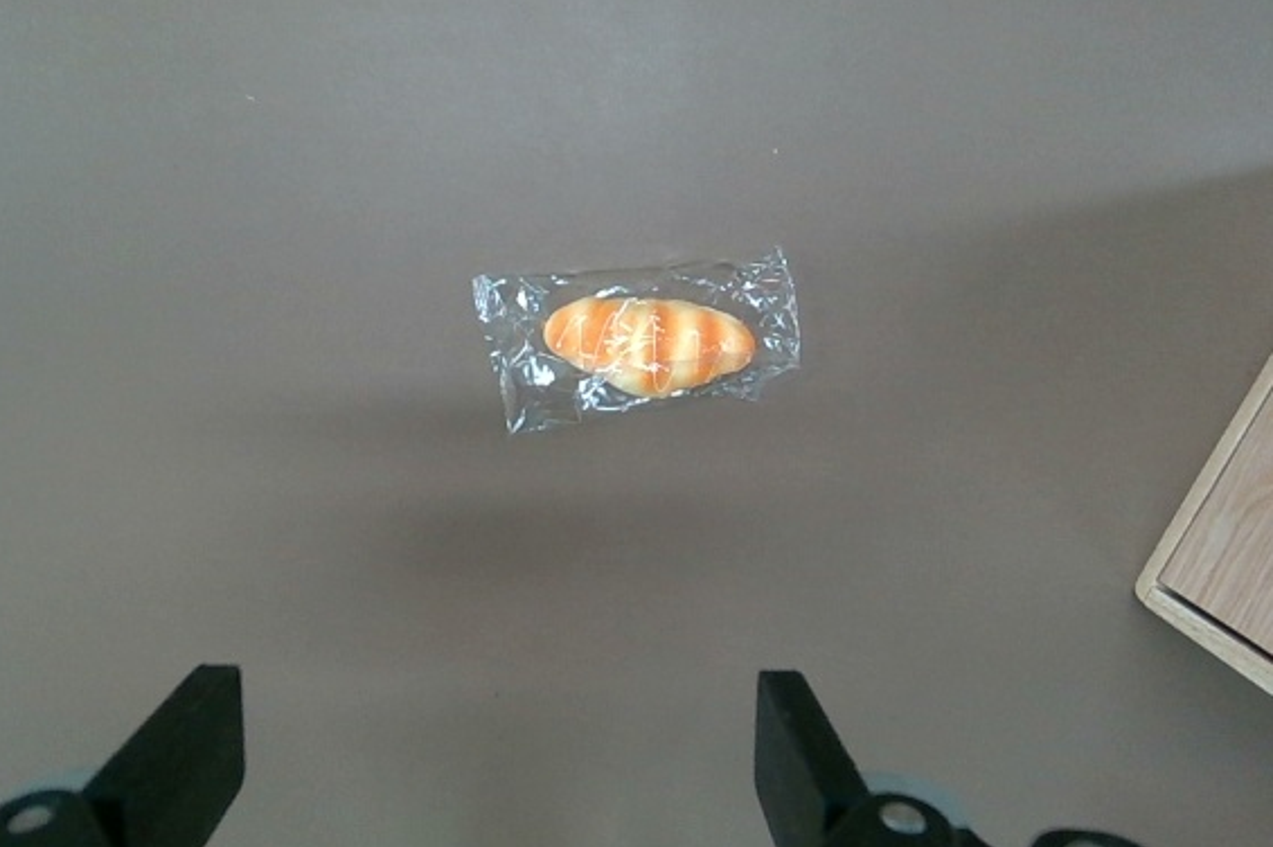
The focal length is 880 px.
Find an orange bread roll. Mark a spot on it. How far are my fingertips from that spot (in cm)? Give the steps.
Where the fingertips would meet: pixel (493, 638), depth ~ 16.3 cm
Orange bread roll: pixel (654, 348), depth ~ 52.0 cm
Forward = object depth - fingertip depth = 52.0 - 16.3 = 35.7 cm
Right of the fingertips ~ 6.9 cm
Down from the fingertips ~ -5.9 cm
Distance = sqrt(forward**2 + right**2 + down**2) = sqrt(35.7**2 + 6.9**2 + (-5.9)**2) = 36.8 cm
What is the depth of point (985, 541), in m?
0.583
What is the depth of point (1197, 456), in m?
0.577
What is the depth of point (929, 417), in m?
0.568
